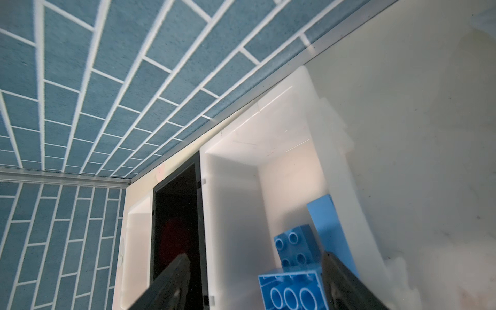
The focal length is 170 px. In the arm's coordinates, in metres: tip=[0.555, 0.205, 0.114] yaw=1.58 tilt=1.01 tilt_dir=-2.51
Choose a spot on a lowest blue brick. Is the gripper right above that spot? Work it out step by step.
Lowest blue brick: pixel (292, 293)
Spot straight below the gripper: (309, 246)
Gap right in the picture: about -0.007 m
Gap up in the picture: about -0.028 m
Picture right, in the arm's axes = (cos(yaw), sin(yaw)) = (cos(1.58), sin(1.58)) = (-0.009, 1.000)
Picture up, in the arm's axes = (-sin(yaw), cos(yaw)) = (-1.000, -0.009)
Move = gap right * picture right + gap up * picture up = -0.007 * (-0.009, 1.000) + (-0.028) * (-1.000, -0.009) = (0.028, -0.007) m
New position = tip + move = (0.555, 0.205) + (0.028, -0.007) = (0.583, 0.198) m
Distance to move = sqrt(0.028^2 + (-0.007)^2) = 0.029 m
Lined up (within 0.02 m)? 0.029 >= 0.02, so no
